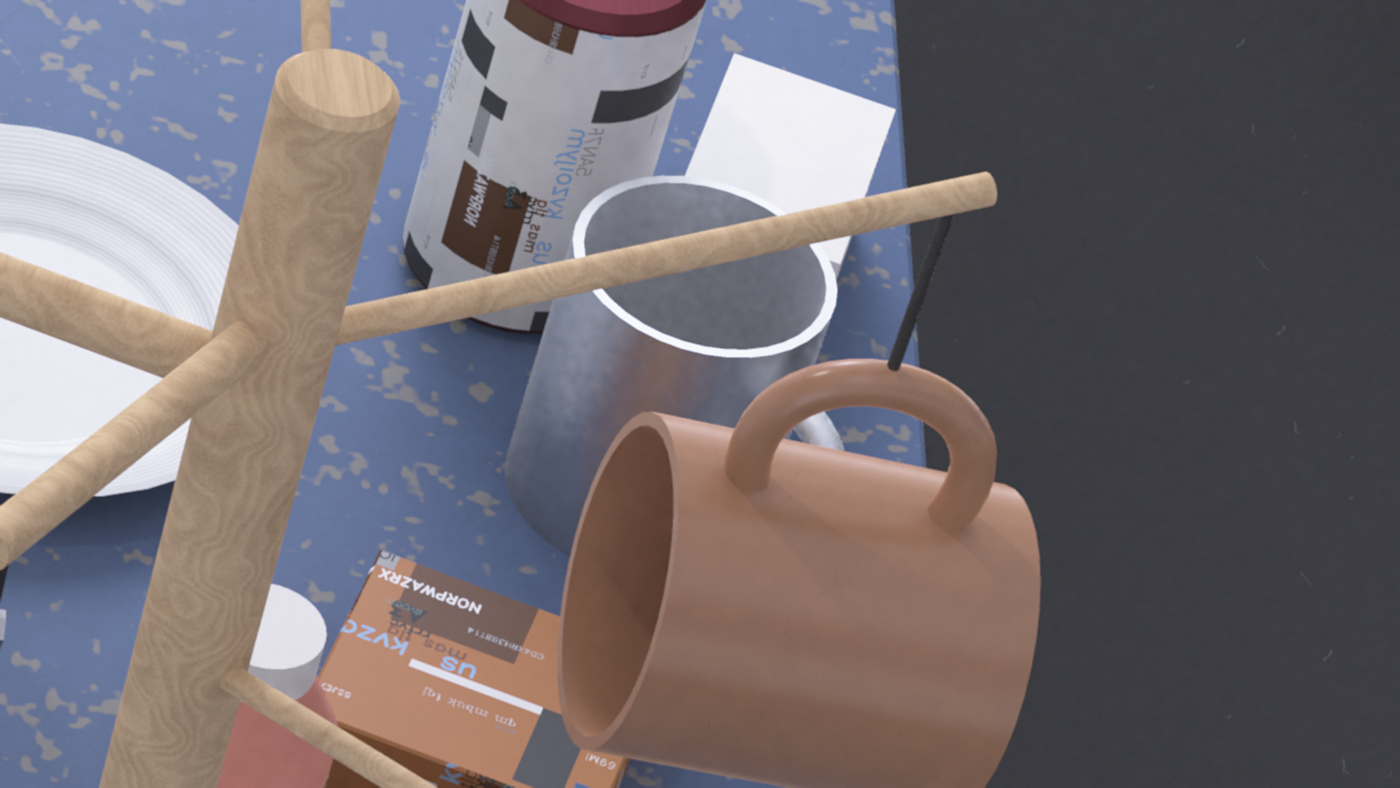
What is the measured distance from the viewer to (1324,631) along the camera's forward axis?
9.426ft

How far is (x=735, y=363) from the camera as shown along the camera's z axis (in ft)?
5.054

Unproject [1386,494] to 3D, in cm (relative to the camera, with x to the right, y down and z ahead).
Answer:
(36.2, 5.3, 296.6)

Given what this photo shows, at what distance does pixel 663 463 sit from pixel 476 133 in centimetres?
40.0

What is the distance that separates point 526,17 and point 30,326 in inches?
20.15

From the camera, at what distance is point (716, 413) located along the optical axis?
5.093 ft

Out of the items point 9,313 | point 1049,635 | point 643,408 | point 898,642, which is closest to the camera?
point 9,313

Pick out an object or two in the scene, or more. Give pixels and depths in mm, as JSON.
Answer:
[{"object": "mug", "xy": [802, 595], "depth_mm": 1181}]

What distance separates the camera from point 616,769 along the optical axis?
1.492 meters

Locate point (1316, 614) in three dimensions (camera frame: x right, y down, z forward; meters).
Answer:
(0.316, 0.113, 2.881)

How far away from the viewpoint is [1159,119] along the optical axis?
3.163 meters

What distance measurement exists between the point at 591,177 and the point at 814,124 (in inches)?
3.86

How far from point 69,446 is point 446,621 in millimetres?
127

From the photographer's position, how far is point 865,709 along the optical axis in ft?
3.905

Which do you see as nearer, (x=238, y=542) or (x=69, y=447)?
(x=238, y=542)

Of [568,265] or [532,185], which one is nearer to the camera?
[568,265]

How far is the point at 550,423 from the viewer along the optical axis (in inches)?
62.12

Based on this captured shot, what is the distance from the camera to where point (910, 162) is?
307.9 cm
